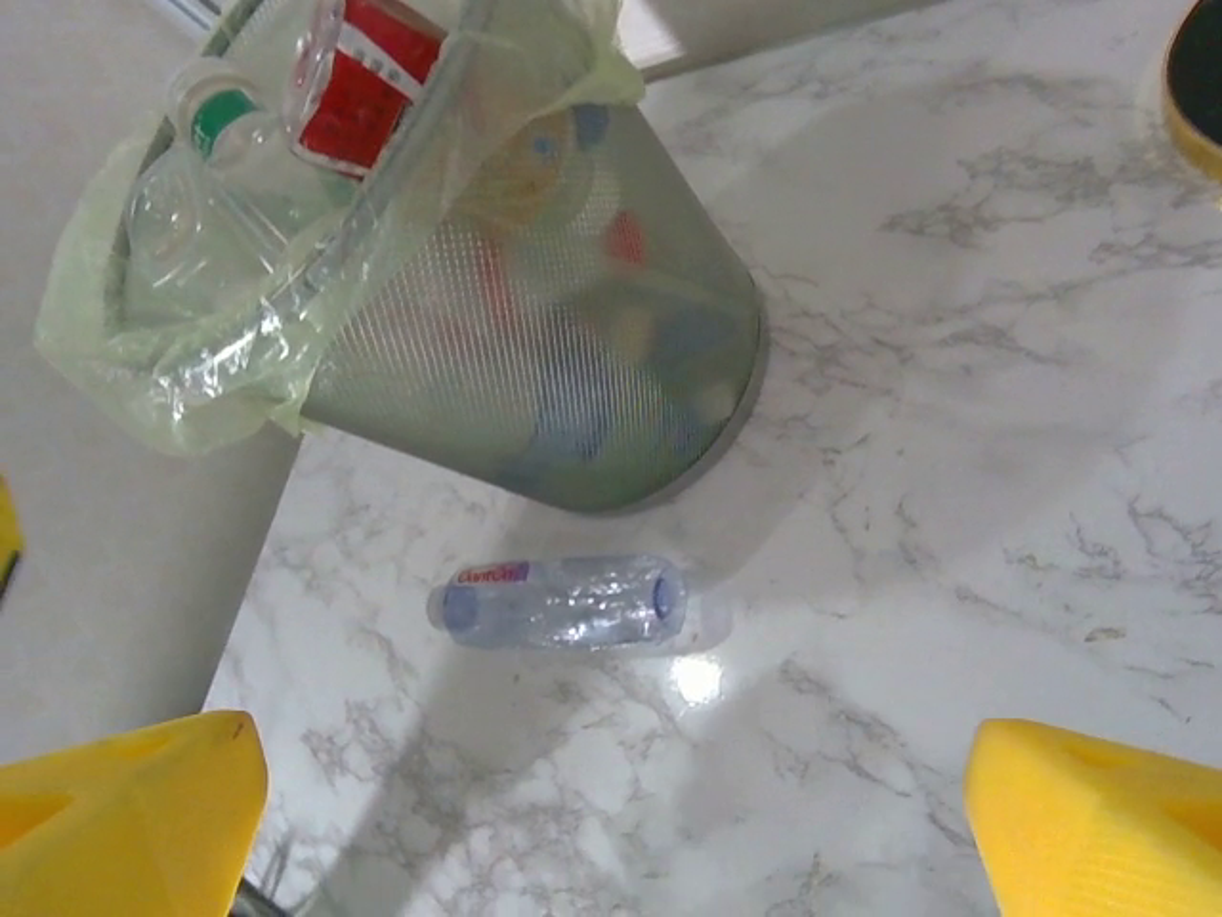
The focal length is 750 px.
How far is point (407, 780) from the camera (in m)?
0.523
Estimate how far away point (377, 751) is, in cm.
55.0
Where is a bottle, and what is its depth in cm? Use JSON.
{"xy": [579, 602], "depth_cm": 43.9}
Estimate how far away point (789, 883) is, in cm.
36.3
